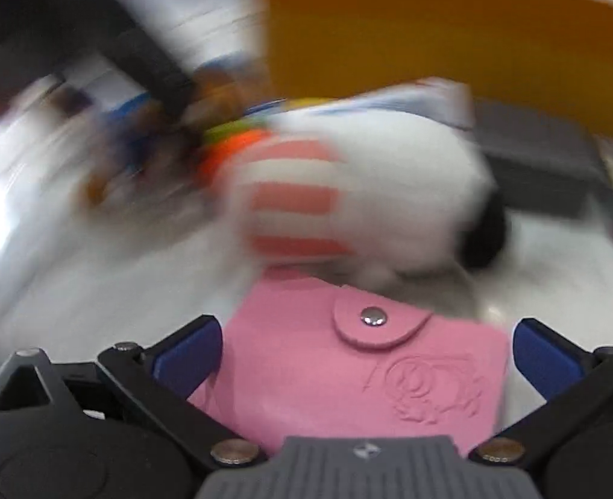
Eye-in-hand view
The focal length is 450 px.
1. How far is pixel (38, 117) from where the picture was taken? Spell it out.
Fifteen inches
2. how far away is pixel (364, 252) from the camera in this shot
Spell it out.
Seven inches
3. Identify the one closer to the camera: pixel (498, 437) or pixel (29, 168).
Pixel (498, 437)
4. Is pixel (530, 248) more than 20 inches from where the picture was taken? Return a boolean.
False
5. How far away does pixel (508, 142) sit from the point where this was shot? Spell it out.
Nine inches
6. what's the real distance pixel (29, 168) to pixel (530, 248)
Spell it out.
Fourteen inches
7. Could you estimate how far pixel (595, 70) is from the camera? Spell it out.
Eight inches
